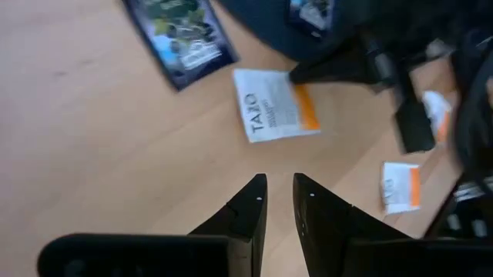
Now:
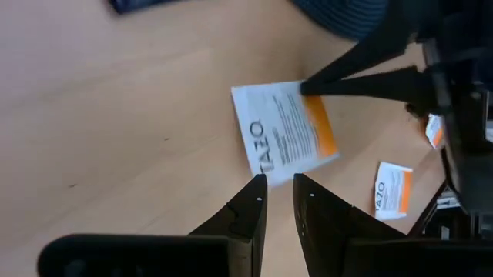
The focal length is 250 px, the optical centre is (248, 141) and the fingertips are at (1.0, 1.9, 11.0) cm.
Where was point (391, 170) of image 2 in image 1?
[397, 168]
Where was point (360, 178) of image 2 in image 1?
[366, 177]
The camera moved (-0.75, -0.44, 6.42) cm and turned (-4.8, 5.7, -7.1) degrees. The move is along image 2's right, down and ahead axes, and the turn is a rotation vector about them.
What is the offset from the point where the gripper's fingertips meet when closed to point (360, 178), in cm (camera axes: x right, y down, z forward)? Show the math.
Same point in image 1: (366, 177)
Lens distortion: small
Corrected for the turn = (366, 177) rotated by (4.8, -5.7, 7.1) degrees = (332, 167)
Disparity in x = 332 - 360 = -28 px
Pixels from centre = 332 - 248 = 84 px
Depth = (focal length * move right - pixels from centre * move ahead) / disparity = (250 * (-0.75) - 84 * 6.42) / (-28) = (-187.5 - 539.28) / (-28) = -726.78 / (-28) = 26.0 cm
Right of the camera = (x - centre x) * depth / focal length = (360 - 248) * 26.0 / 250 = 11.6 cm
Down from the camera = (y - centre y) * depth / focal length = (178 - 141) * 26.0 / 250 = 3.8 cm
Offset = (right, down, depth) - fingertips = (11.6, 3.8, 26.0) - (1.0, 1.9, 11.0) = (10.6, 1.9, 15.0) cm
Would the fingertips close on that exact spot? no
